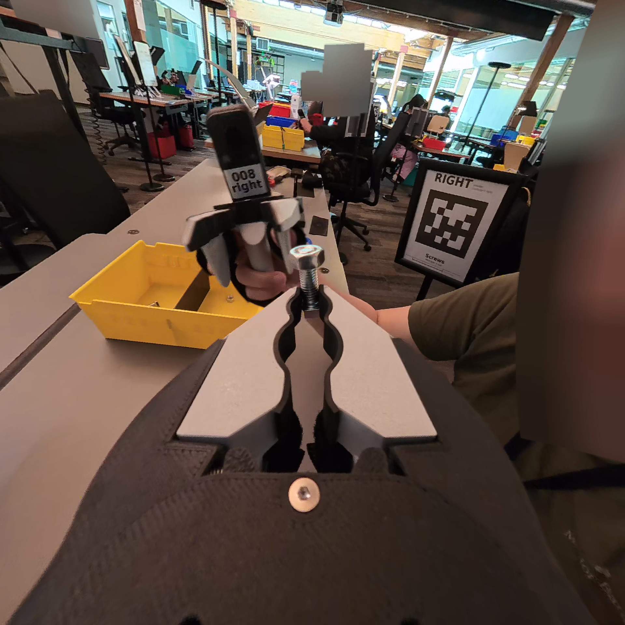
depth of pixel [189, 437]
2.5 in.

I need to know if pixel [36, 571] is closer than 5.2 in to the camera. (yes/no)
No.

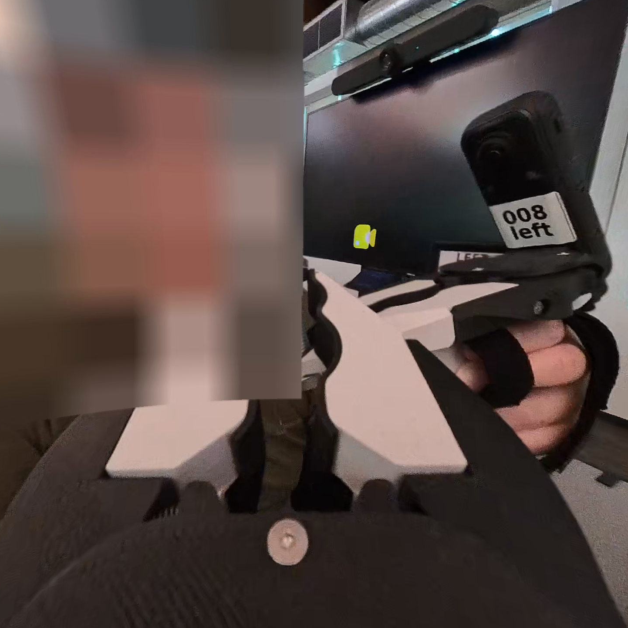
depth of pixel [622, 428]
92.6 in.

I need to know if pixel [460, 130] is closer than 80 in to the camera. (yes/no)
Yes.

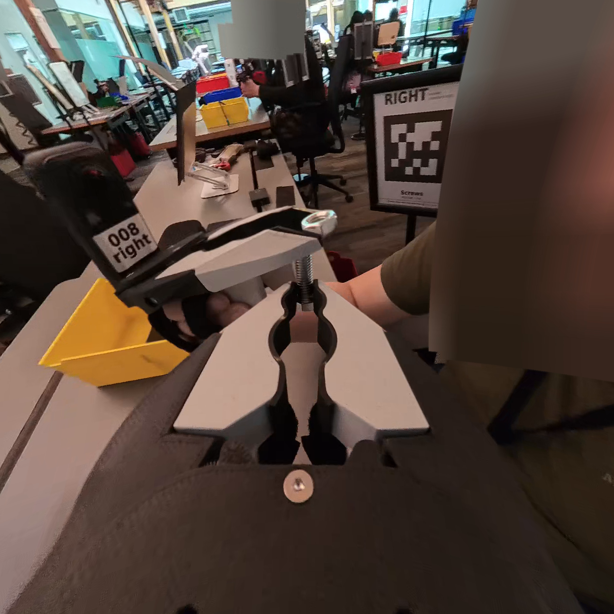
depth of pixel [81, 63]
126.6 in.

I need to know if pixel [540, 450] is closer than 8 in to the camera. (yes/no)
No.

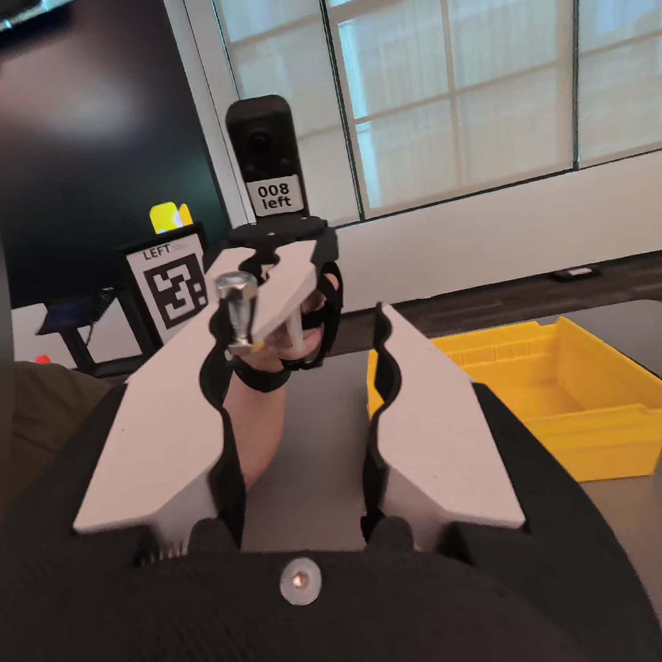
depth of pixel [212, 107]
98.6 in.

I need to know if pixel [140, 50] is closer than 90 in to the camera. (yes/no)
Yes.

